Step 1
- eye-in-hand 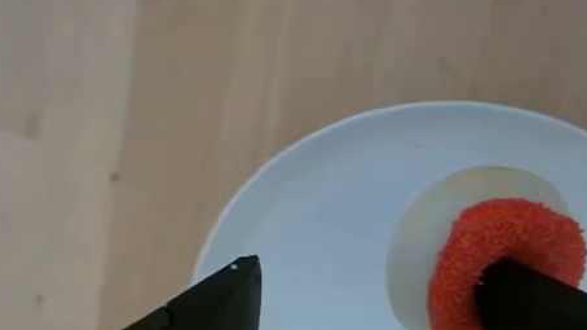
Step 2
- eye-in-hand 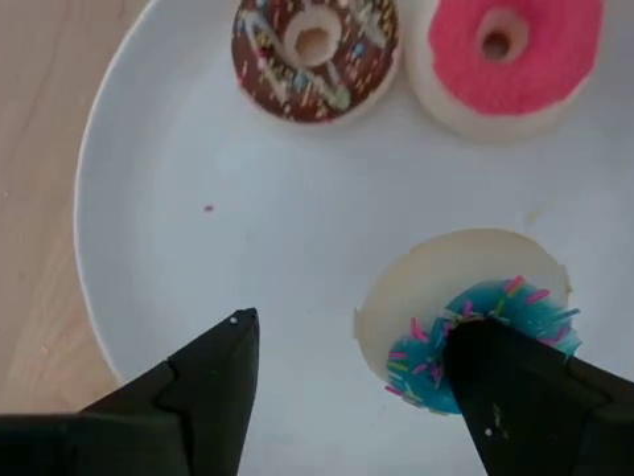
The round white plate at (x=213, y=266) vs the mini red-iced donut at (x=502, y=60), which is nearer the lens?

The mini red-iced donut.

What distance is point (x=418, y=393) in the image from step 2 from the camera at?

4.0 inches.

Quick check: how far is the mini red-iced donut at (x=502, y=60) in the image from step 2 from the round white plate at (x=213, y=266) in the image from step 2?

4.2 inches.

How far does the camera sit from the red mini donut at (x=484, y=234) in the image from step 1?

3.6 inches.

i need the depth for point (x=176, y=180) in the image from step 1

7.6 inches.

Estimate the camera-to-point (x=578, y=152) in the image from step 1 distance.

4.8 inches.

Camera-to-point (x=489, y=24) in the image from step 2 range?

4.4 inches.

